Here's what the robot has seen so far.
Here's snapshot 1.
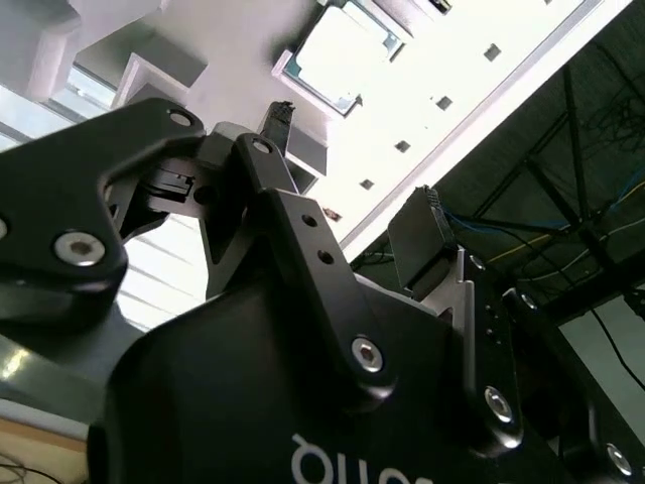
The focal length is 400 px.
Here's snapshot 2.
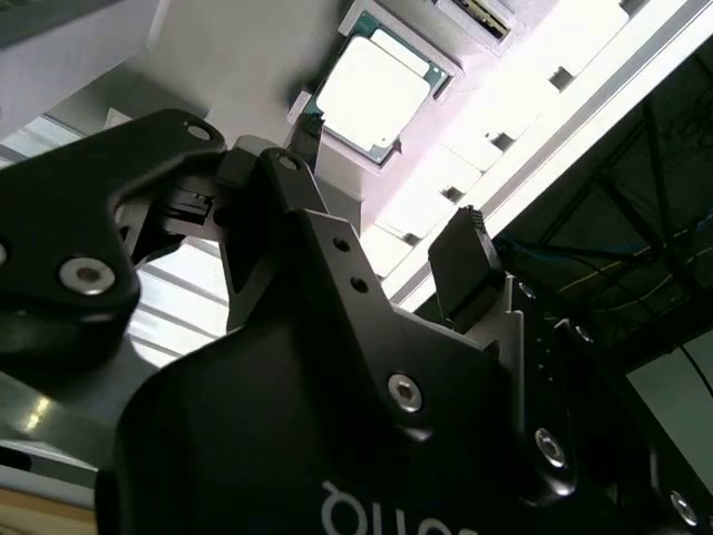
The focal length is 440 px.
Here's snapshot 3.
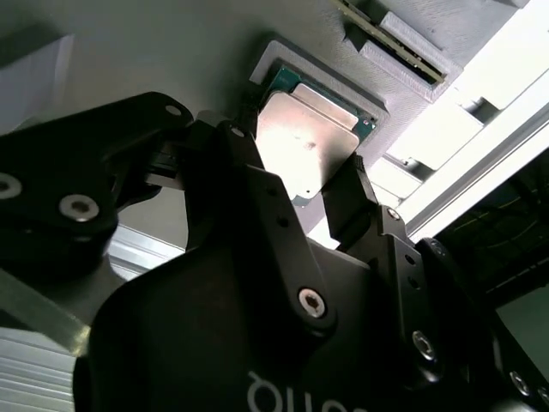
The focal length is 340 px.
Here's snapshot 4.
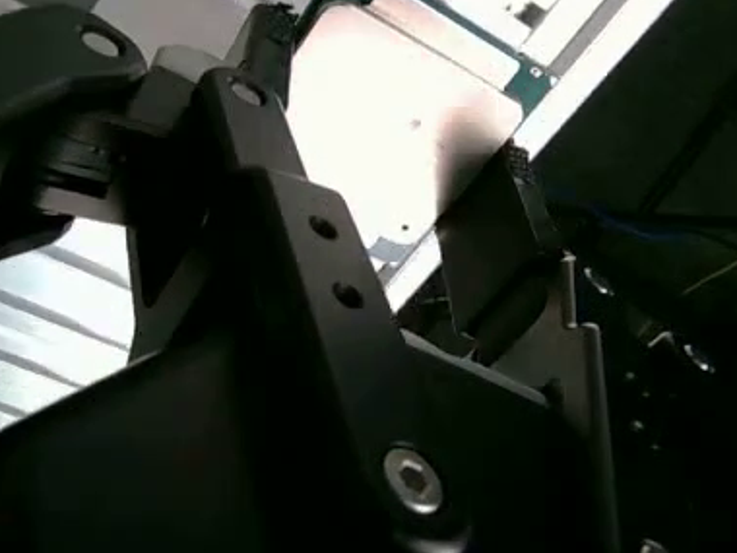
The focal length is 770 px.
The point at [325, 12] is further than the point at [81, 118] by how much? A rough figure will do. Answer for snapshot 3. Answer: 4 cm
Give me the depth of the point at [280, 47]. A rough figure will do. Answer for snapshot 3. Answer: 13 cm
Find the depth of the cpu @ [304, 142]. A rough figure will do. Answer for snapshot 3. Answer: 15 cm
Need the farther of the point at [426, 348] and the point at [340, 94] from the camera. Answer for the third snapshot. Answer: the point at [340, 94]
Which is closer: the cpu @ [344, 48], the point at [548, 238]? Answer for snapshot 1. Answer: the cpu @ [344, 48]
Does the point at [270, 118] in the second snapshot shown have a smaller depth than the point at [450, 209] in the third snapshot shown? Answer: no
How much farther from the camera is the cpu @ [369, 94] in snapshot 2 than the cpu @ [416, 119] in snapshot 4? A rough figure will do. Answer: 6 cm
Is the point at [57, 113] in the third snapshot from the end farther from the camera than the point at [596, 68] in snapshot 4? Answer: no
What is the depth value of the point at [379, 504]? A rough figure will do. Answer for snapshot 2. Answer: 6 cm
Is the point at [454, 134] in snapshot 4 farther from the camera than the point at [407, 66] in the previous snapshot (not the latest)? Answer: yes
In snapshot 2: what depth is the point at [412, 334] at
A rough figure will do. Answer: 9 cm
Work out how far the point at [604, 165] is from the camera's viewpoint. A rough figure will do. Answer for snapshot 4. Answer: 129 cm
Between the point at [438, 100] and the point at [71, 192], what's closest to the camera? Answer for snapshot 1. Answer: the point at [71, 192]
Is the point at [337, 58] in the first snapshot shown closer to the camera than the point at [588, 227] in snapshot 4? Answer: yes
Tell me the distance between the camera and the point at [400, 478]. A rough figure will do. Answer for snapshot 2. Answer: 6 cm
